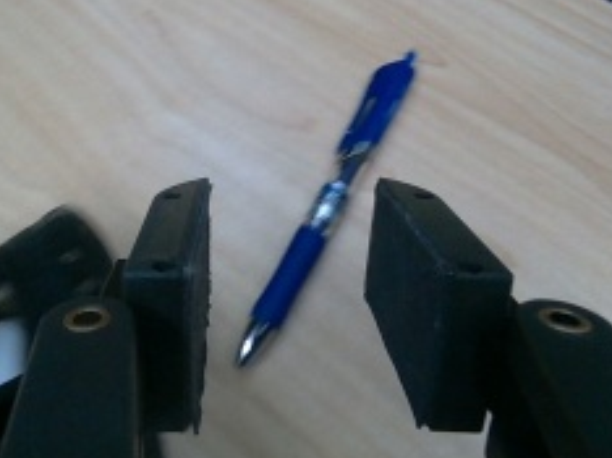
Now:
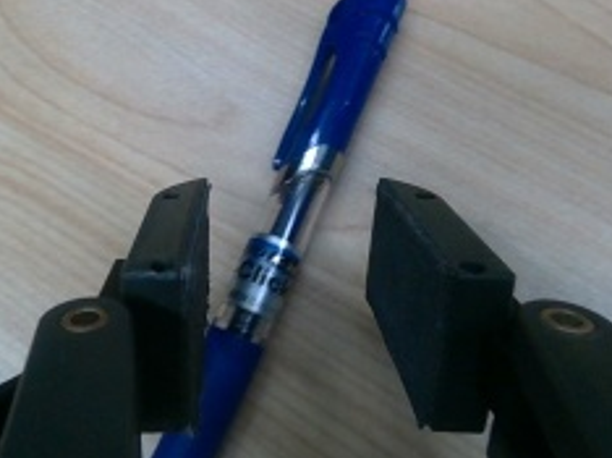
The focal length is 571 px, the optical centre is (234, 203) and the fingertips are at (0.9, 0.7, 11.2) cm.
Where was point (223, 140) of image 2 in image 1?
[307, 136]
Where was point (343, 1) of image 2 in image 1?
[381, 68]
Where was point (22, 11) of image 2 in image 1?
[186, 52]
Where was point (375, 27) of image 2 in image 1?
[399, 85]
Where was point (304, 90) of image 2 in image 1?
[356, 115]
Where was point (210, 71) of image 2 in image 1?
[300, 99]
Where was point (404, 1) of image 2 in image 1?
[415, 73]
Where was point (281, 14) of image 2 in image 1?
[343, 72]
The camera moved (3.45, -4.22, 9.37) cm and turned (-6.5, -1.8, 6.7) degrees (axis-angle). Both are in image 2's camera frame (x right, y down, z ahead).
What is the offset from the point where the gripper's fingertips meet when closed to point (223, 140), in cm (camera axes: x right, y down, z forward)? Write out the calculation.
Same point in image 1: (307, 136)
Lens distortion: small
With the camera's turn undone = (307, 136) rotated by (6.5, 1.8, -6.7) degrees = (315, 59)
Shift in x = 315 - 223 = 92 px
Pixels from centre = 315 - 234 = 81 px
Depth = (focal length * move right - pixels from centre * move ahead) / shift = (571 * 3.45 - 81 * 9.37) / 92 = (1969.95 - 758.97) / 92 = 1210.98 / 92 = 13.2 cm
Right of the camera = (x - centre x) * depth / focal length = (223 - 234) * 13.2 / 571 = -0.3 cm
Down from the camera = (y - centre y) * depth / focal length = (140 - 203) * 13.2 / 571 = -1.5 cm
Offset = (right, down, depth) - fingertips = (-0.3, -1.5, 13.2) - (0.9, 0.7, 11.2) = (-1.2, -2.2, 2.0) cm
Between the fingers? no
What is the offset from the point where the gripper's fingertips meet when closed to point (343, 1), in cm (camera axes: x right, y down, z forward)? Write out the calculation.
Same point in image 1: (381, 68)
Lens distortion: small
With the camera's turn undone = (381, 68) rotated by (6.5, 1.8, -6.7) degrees = (385, -22)
Shift in x = 385 - 343 = 42 px
Pixels from centre = 385 - 234 = 151 px
Depth = (focal length * move right - pixels from centre * move ahead) / shift = (571 * 3.45 - 151 * 9.37) / 42 = (1969.95 - 1414.87) / 42 = 555.08 / 42 = 13.2 cm
Right of the camera = (x - centre x) * depth / focal length = (343 - 234) * 13.2 / 571 = 2.5 cm
Down from the camera = (y - centre y) * depth / focal length = (1 - 203) * 13.2 / 571 = -4.7 cm
Offset = (right, down, depth) - fingertips = (2.5, -4.7, 13.2) - (0.9, 0.7, 11.2) = (1.6, -5.4, 2.0) cm
Between the fingers? no
